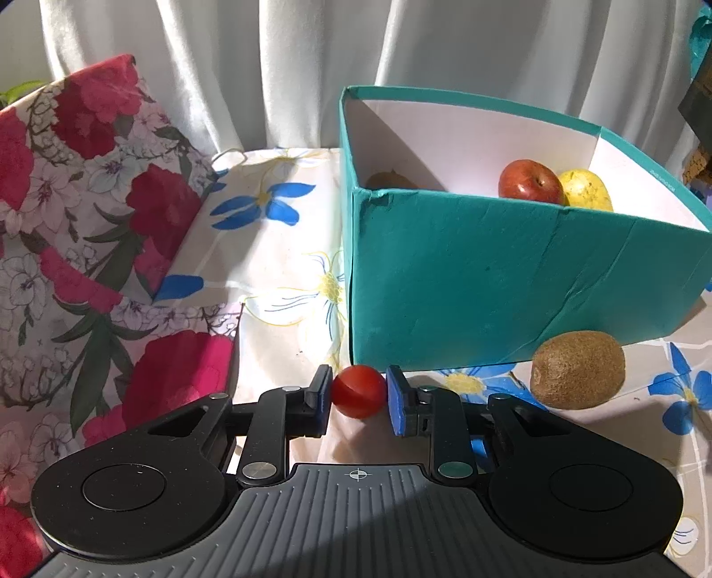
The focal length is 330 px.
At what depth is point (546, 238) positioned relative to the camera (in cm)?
11.4

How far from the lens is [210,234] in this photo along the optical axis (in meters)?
0.271

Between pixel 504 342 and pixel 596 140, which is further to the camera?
pixel 596 140

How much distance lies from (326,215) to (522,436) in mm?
255

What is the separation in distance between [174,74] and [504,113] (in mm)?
396

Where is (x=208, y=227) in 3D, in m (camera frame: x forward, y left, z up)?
(0.279, 0.135, 0.060)

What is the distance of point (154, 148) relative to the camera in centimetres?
24.6

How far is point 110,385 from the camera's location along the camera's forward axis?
16.3cm

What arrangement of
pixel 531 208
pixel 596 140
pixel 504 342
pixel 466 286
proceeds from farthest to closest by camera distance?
pixel 596 140
pixel 504 342
pixel 466 286
pixel 531 208

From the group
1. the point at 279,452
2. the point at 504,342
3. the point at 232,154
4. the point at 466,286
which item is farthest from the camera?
the point at 232,154

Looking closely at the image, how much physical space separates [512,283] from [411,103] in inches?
8.16

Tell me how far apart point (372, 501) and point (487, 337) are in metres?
0.125

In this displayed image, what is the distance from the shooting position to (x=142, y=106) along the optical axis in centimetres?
23.0

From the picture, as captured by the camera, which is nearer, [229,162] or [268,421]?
[268,421]

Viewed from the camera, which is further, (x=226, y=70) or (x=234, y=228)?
(x=226, y=70)

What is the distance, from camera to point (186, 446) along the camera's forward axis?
6.5 centimetres

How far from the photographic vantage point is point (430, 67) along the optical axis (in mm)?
335

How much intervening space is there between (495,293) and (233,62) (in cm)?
40.6

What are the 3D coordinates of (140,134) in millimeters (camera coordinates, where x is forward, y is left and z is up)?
(229, 195, 144)

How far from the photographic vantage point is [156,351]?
0.605 feet

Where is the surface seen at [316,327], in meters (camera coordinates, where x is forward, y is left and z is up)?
(0.203, 0.024, -0.020)

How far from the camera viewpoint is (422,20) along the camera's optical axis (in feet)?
0.926

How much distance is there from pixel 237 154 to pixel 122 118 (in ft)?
0.635
